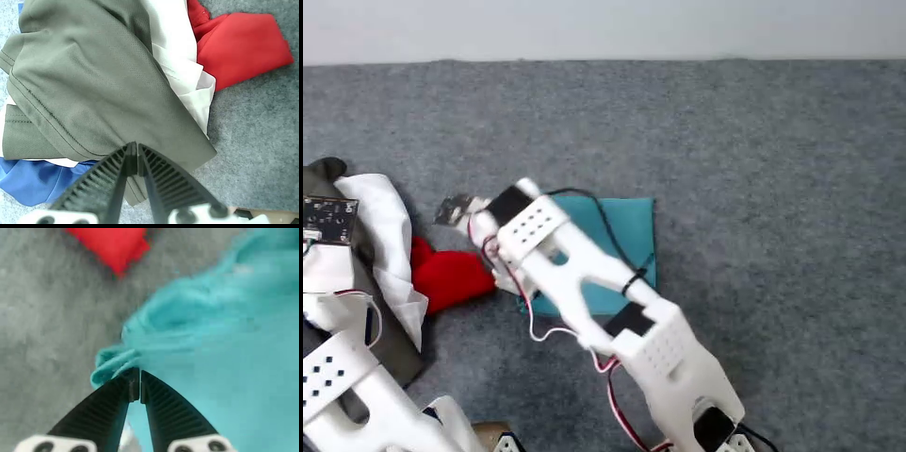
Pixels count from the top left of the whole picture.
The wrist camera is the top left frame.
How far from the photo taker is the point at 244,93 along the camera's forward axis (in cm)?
21.4

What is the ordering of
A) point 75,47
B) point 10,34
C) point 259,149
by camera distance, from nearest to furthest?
point 75,47
point 259,149
point 10,34

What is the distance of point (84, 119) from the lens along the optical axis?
0.205 metres

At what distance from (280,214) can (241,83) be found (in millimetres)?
141

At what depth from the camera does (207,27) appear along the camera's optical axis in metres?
0.202

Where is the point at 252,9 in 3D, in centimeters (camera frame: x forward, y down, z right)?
(20.6, -10.0, 10.1)

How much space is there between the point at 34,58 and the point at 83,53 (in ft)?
0.213

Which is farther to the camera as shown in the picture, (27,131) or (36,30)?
(36,30)

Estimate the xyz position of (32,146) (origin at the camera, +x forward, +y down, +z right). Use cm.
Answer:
(19.8, 3.2, -10.8)

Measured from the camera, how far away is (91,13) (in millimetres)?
169

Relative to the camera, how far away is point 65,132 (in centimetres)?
20.1

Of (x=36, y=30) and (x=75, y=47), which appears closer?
(x=75, y=47)

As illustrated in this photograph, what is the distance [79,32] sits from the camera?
0.182m

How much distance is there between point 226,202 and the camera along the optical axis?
0.727 ft

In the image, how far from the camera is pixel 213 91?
0.611 ft

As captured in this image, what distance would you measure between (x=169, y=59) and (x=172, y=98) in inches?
1.46

